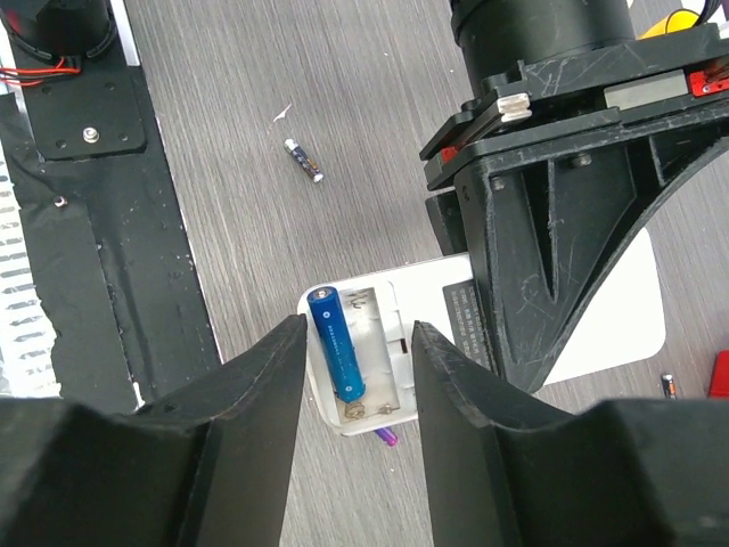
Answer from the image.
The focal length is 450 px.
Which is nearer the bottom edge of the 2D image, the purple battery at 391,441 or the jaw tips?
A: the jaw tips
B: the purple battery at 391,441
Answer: B
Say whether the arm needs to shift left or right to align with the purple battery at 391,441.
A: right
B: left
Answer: A
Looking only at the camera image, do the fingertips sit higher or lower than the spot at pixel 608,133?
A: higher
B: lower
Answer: B
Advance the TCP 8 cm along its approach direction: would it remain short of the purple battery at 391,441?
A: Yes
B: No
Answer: B
